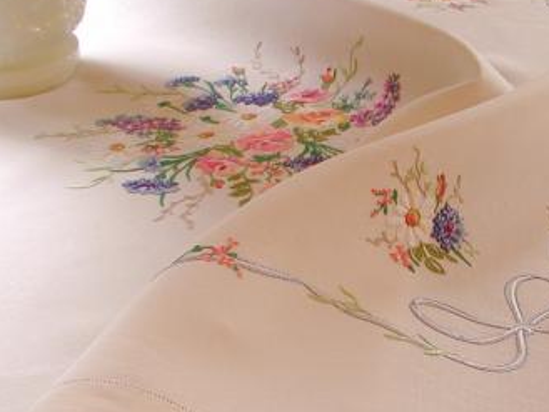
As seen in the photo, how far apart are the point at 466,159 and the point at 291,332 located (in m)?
0.21

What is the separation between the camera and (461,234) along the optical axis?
2.28ft

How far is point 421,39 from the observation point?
2.97 feet

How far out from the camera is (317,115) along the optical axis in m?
0.89

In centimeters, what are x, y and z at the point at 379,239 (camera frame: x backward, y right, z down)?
(-66, 6, 2)

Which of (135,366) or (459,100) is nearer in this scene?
(135,366)

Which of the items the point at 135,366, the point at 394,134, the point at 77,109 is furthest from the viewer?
the point at 77,109

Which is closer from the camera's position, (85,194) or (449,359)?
(449,359)

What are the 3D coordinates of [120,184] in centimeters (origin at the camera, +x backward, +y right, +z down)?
(-79, -11, -1)

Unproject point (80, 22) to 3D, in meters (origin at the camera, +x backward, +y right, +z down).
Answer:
(-1.02, -0.17, -0.16)

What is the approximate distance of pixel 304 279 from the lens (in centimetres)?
60

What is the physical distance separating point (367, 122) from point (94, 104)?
0.73ft

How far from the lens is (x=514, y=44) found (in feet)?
3.17

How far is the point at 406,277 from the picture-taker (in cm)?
65

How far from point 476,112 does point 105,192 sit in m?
0.26

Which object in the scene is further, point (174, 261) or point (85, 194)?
point (85, 194)

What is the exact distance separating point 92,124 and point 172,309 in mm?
369

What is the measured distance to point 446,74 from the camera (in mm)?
865

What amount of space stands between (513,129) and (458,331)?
0.63 feet

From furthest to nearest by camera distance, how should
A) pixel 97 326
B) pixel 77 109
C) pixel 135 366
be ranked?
pixel 77 109, pixel 97 326, pixel 135 366

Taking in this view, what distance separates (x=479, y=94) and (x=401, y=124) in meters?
0.07

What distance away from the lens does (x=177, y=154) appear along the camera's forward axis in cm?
84

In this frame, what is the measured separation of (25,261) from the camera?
691 mm
